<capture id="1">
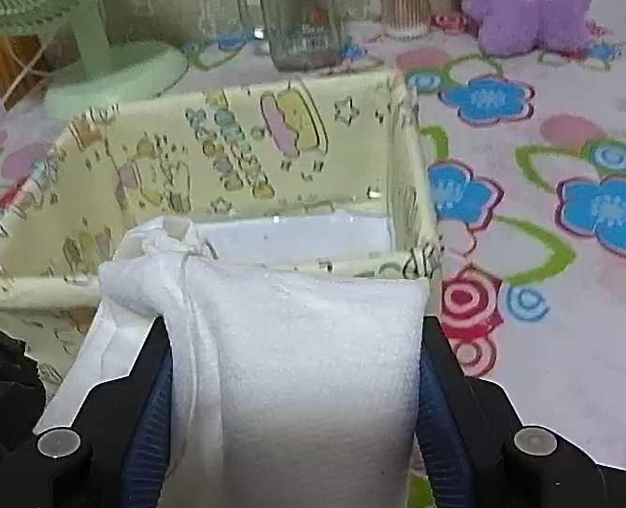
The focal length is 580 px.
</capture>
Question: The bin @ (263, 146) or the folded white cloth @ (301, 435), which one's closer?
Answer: folded white cloth

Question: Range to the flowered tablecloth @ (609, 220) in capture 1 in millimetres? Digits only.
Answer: 326

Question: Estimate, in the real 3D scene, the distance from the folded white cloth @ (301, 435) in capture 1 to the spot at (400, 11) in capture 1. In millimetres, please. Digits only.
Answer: 561

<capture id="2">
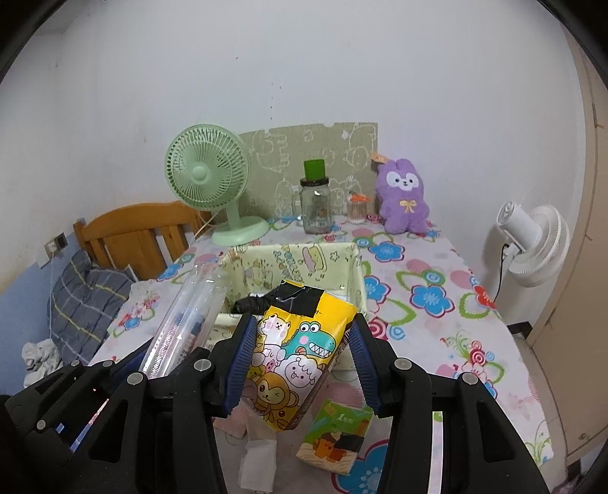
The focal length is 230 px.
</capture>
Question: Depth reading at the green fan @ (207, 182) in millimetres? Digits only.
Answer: 473

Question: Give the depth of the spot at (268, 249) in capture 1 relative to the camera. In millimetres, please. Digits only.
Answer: 340

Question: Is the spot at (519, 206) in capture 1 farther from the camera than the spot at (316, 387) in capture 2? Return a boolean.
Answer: True

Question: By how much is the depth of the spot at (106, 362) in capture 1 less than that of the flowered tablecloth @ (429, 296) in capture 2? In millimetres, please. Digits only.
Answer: 230

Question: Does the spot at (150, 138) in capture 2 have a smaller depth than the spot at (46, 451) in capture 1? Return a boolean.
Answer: False

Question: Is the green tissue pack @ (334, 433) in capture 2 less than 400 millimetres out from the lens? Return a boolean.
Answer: True

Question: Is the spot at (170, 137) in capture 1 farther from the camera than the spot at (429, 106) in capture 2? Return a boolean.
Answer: False

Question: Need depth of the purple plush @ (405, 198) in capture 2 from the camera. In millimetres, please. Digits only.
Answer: 535

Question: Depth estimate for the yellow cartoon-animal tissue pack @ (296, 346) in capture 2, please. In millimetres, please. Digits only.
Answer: 108

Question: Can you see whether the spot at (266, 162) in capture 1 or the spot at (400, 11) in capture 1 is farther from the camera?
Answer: spot at (400, 11) in capture 1

